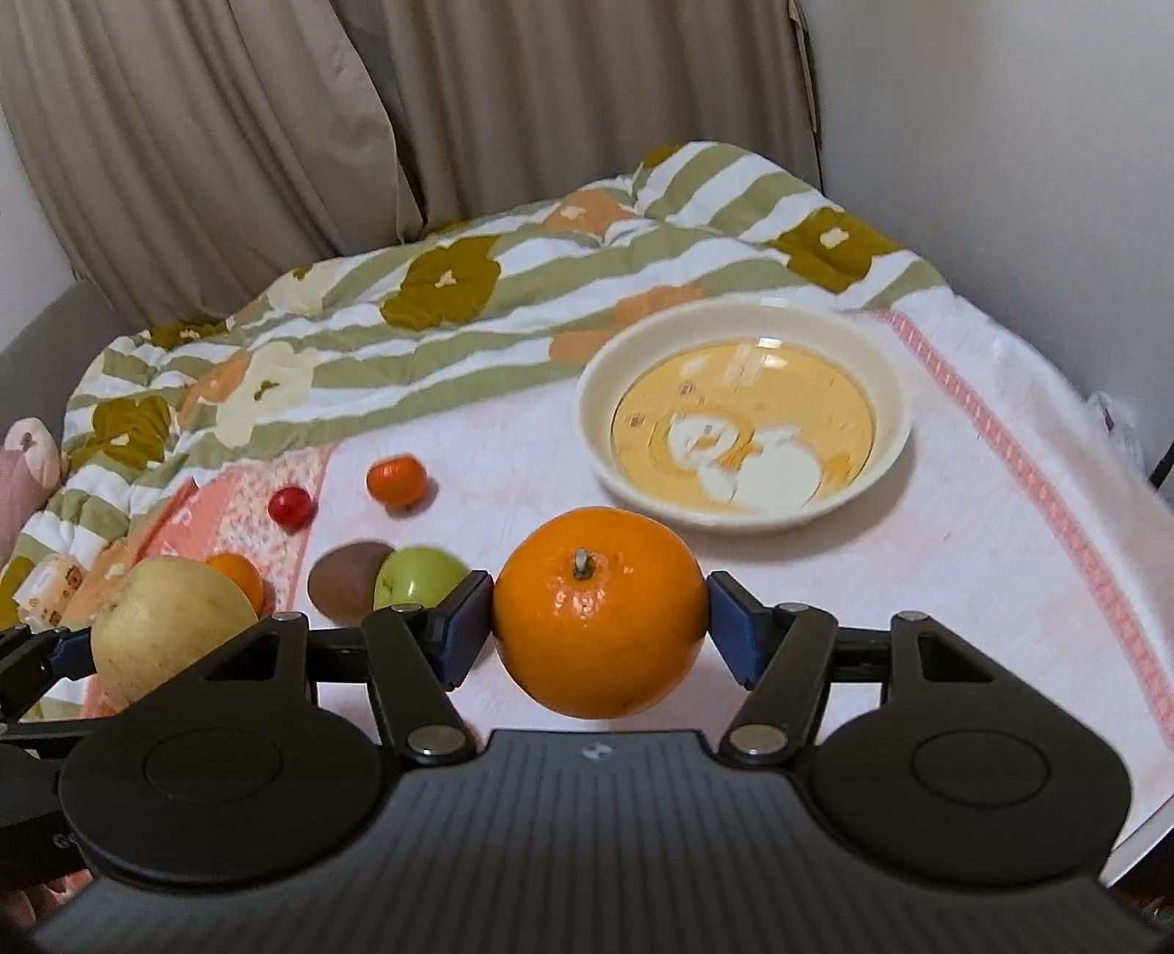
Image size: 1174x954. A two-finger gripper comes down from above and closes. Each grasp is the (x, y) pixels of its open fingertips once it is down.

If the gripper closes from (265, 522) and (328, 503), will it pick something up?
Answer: Yes

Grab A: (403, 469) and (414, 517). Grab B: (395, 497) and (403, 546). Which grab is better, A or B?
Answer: A

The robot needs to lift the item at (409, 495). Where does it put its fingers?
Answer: [[367, 507], [443, 478]]

